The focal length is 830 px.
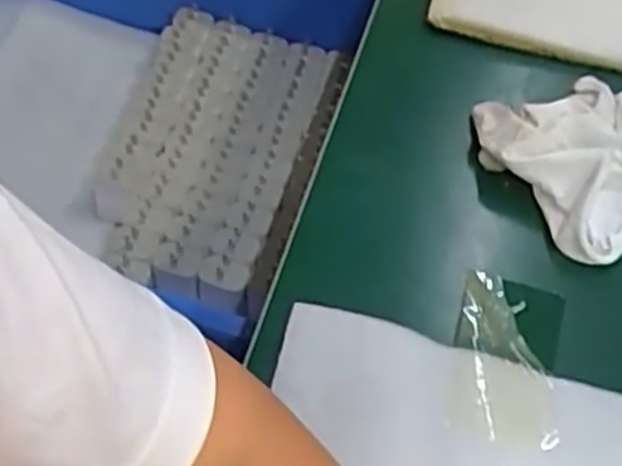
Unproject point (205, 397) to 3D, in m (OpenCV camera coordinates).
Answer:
(-0.039, 0.061, 0.311)

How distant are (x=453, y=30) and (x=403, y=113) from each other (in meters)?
0.082

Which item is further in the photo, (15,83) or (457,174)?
(15,83)

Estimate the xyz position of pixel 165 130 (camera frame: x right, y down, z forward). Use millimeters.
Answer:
(-133, -94, 755)

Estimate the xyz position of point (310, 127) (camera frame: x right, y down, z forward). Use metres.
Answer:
(-0.001, -0.098, 0.773)

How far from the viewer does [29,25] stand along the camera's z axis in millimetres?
855

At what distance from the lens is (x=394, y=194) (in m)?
0.496

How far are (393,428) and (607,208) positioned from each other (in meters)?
0.185

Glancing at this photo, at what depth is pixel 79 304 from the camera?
0.282 metres

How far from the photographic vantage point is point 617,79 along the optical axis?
1.855ft

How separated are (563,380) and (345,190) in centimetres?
15.8

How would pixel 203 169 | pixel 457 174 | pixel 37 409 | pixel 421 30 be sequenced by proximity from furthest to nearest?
pixel 203 169 → pixel 421 30 → pixel 457 174 → pixel 37 409

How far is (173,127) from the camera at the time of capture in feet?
2.490

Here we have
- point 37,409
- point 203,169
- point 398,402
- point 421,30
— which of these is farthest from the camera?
point 203,169

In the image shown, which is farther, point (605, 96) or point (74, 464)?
point (605, 96)

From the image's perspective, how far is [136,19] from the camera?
2.829ft

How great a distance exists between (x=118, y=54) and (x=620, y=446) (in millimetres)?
620

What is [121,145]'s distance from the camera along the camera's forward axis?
728mm

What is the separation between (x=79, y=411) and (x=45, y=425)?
0.039 feet

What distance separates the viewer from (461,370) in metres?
0.420

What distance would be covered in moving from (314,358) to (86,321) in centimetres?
16.6

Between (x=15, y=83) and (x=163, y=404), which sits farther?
(x=15, y=83)

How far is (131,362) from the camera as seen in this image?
0.956 feet
